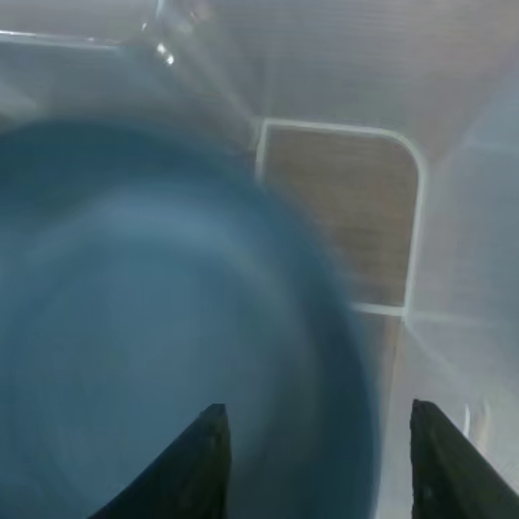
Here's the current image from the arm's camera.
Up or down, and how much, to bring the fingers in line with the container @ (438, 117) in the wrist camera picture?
You need 0.043 m up.
